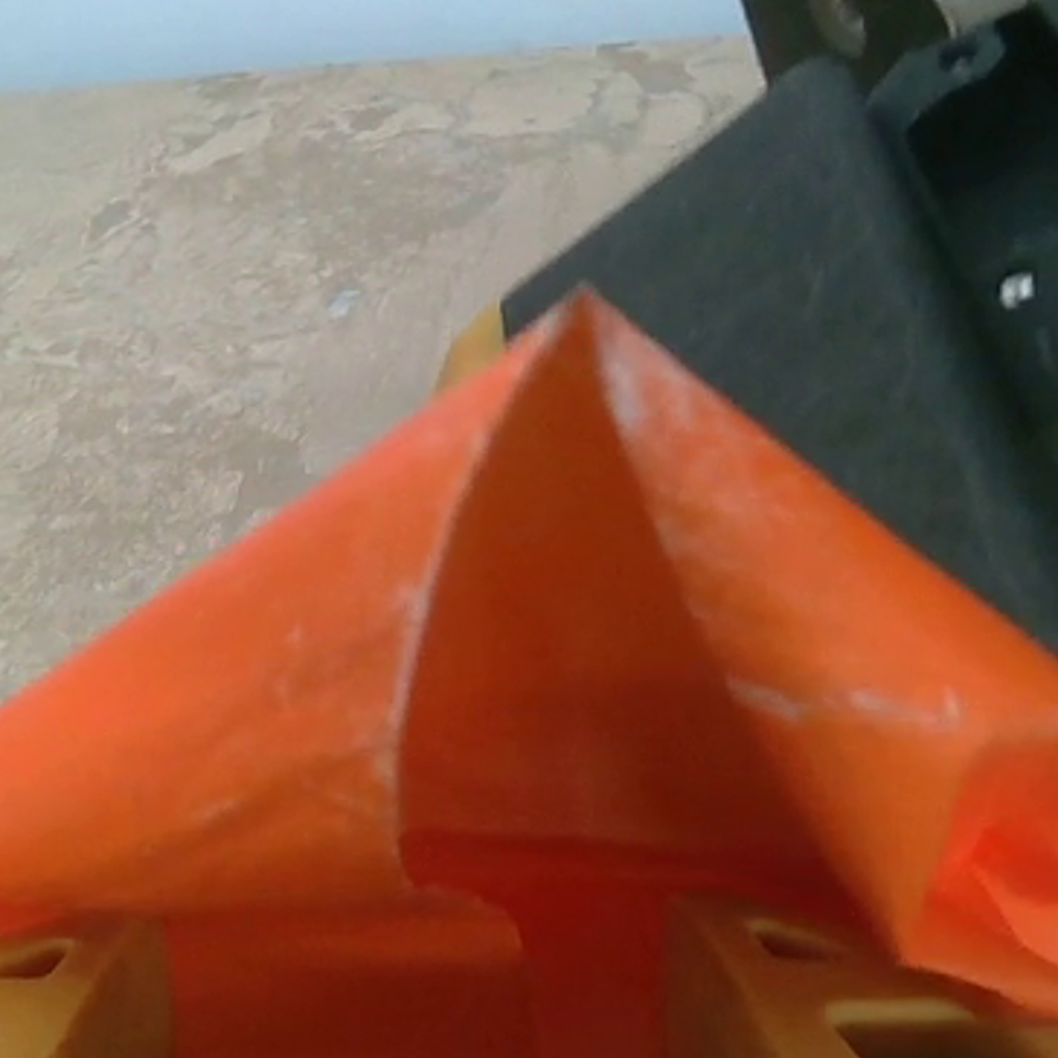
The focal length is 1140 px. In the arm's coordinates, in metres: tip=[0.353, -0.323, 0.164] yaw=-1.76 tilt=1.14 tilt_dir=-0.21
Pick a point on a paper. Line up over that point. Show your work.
Paper: pixel (204, 719)
Going straight down, the gripper lands at: (404, 949)
Gap right in the picture ≈ -0.014 m
Gap up in the picture ≈ 0.006 m
Picture right, in the arm's axes = (cos(yaw), sin(yaw)) = (cos(-1.76), sin(-1.76)) = (-0.188, -0.982)
Picture up, in the arm's axes = (-sin(yaw), cos(yaw)) = (0.982, -0.188)
Move = gap right × picture right + gap up × picture up = -0.014 × (-0.188, -0.982) + 0.006 × (0.982, -0.188) = (0.009, 0.013) m
Goal = tip + move = (0.353, -0.323) + (0.009, 0.013) = (0.362, -0.310) m
Distance to move = √(0.009² + 0.013²) = 0.016 m
Already lined up (within 0.02 m)? 0.016 < 0.02, so yes
